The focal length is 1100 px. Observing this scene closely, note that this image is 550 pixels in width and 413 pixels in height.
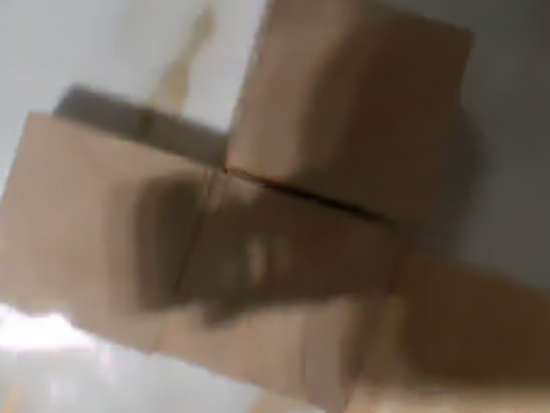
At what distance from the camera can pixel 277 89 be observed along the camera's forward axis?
319 millimetres

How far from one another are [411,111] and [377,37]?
0.076 ft

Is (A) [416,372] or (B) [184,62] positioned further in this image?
(B) [184,62]

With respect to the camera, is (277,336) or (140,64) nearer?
(277,336)

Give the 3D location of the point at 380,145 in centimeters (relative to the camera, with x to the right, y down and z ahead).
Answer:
(3.0, -1.8, 32.2)

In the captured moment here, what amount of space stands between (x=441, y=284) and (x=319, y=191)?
0.147 ft

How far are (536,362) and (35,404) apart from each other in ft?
0.544

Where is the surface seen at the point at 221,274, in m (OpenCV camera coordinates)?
(-0.016, 0.020, 0.320)

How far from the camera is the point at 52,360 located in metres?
0.377

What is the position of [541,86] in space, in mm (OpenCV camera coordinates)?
(89, -40, 386)

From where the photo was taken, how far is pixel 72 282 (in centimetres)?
31.6

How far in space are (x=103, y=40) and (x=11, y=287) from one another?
100 mm

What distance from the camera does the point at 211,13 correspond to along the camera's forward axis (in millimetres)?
374

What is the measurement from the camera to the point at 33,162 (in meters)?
0.312

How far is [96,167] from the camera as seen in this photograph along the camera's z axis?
31.4 centimetres

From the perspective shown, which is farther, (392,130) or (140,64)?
(140,64)

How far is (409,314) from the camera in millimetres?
328

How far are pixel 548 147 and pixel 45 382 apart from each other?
0.190m

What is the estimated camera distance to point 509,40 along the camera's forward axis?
1.259ft

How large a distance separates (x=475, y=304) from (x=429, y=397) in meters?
0.030

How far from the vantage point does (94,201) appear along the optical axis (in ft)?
1.032
